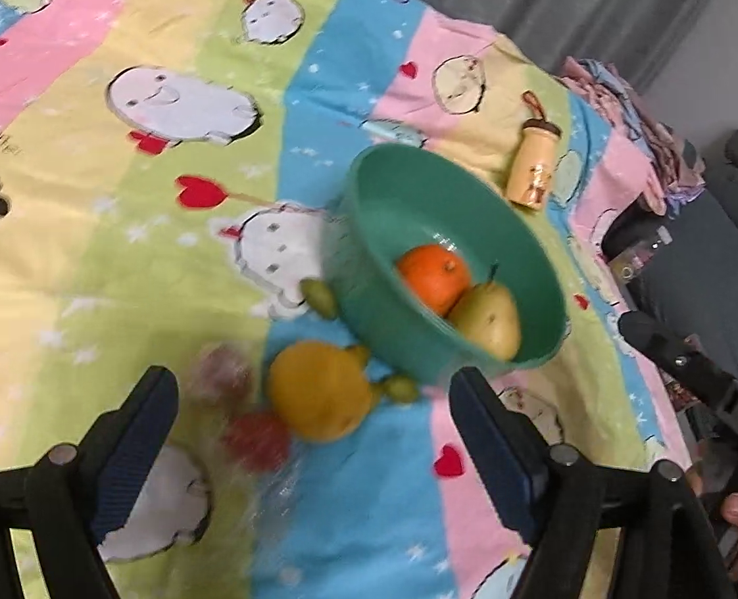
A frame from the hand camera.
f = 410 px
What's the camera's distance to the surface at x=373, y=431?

I'd say 24.2 cm.

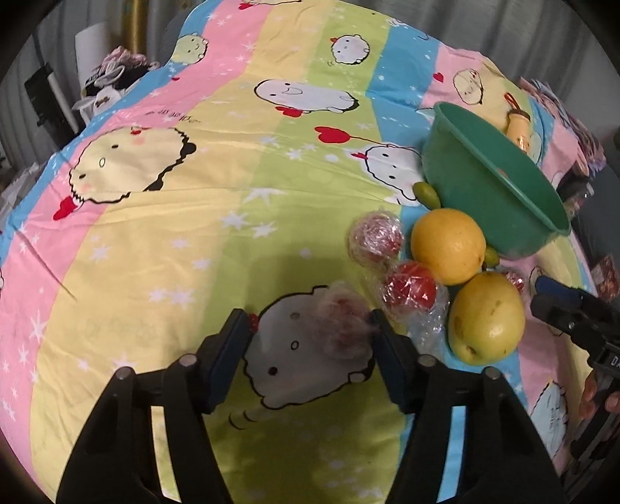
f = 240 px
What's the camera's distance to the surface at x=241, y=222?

I'd say 15.6 cm.

